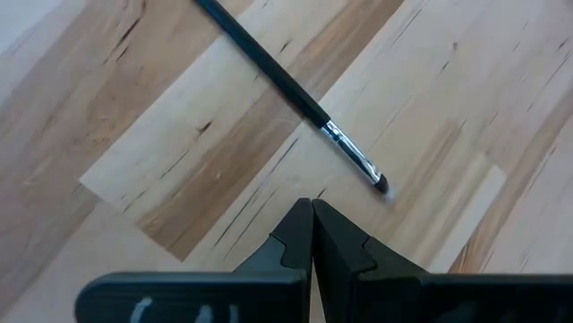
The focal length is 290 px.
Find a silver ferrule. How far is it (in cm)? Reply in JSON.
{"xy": [335, 134], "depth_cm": 11.2}
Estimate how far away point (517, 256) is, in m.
0.128
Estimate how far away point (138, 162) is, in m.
0.097
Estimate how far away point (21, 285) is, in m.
0.088
